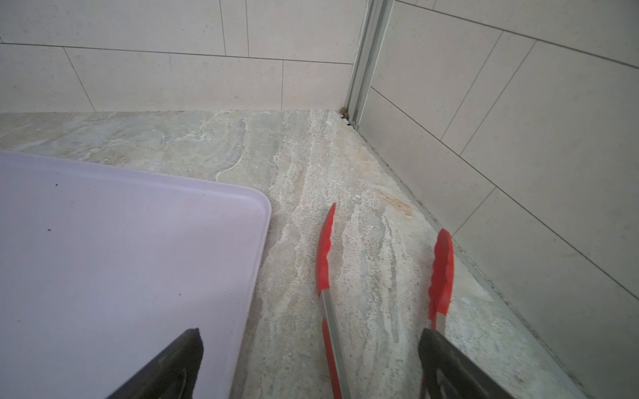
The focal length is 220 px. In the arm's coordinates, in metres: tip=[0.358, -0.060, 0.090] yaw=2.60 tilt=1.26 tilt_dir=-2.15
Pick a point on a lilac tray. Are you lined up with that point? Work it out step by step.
Lilac tray: pixel (131, 252)
Going straight down, the gripper lands at: (292, 386)
Error right in the picture ≈ -0.142 m
Error up in the picture ≈ 0.087 m
Picture right, in the arm's axes = (cos(yaw), sin(yaw)) = (cos(2.60), sin(2.60)) = (-0.857, 0.516)
Picture up, in the arm's axes = (-sin(yaw), cos(yaw)) = (-0.516, -0.857)
Move = error right × picture right + error up × picture up = -0.142 × (-0.857, 0.516) + 0.087 × (-0.516, -0.857) = (0.077, -0.148) m
Goal = tip + move = (0.358, -0.060) + (0.077, -0.148) = (0.435, -0.208) m
Distance to move = √(0.077² + (-0.148)²) = 0.167 m
Lined up (within 0.02 m)? 0.167 ≥ 0.02, so no
